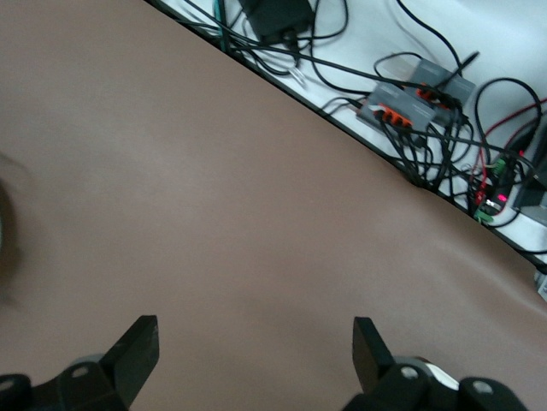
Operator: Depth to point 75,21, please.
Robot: around 47cm
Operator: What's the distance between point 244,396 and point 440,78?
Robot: around 54cm
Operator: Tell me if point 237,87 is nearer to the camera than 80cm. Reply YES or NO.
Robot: YES
